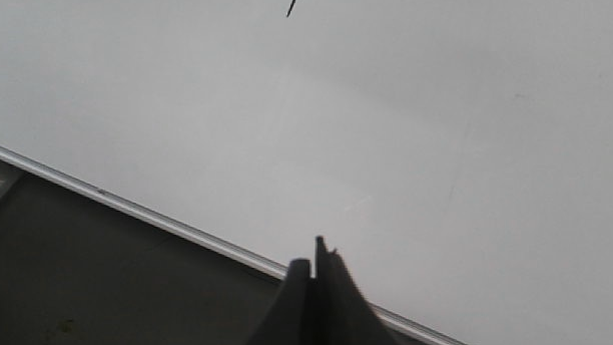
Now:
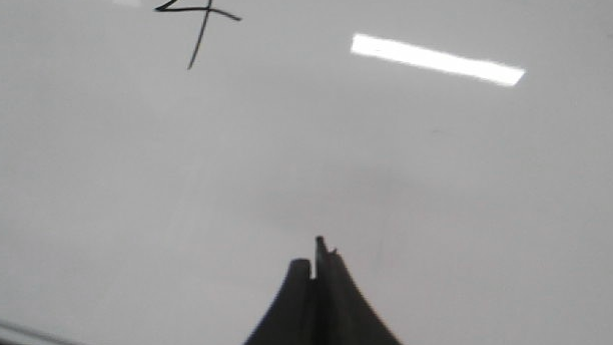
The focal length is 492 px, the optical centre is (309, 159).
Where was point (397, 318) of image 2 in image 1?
[452, 252]
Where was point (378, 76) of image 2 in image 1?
[464, 38]
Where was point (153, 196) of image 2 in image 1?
[250, 125]
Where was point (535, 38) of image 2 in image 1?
out of view
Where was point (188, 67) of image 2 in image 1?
[287, 14]
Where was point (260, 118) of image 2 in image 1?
[348, 68]
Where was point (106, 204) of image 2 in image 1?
[211, 127]
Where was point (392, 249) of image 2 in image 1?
[456, 196]
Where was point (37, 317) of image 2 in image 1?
[156, 209]
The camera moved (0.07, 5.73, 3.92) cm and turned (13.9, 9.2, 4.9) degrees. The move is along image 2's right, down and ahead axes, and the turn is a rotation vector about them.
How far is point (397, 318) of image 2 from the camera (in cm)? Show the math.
Same point in image 1: (452, 252)
Lens distortion: small
With the camera's turn undone = (452, 252) rotated by (-13.9, -9.2, -4.9) degrees = (390, 368)
Shift in y = 368 − 318 = 50 px
Pixels from centre = 368 − 159 = 209 px
Depth = (focal length × move down − pixels from centre × move ahead) / shift = (492 × 5.73 − 209 × 3.92) / 50 = (2819.16 − 819.28) / 50 = 1999.88 / 50 = 40.0 cm
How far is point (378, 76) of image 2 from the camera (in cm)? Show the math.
Same point in image 1: (464, 38)
Lens distortion: small
With the camera's turn undone = (464, 38) rotated by (-13.9, -9.2, -4.9) degrees = (372, 153)
Shift in y = 153 − 76 = 77 px
Pixels from centre = 153 − 159 = -6 px
Depth = (focal length × move down − pixels from centre × move ahead) / shift = (492 × 5.73 − (-6) × 3.92) / 77 = (2819.16 − (-23.52)) / 77 = 2842.68 / 77 = 36.9 cm
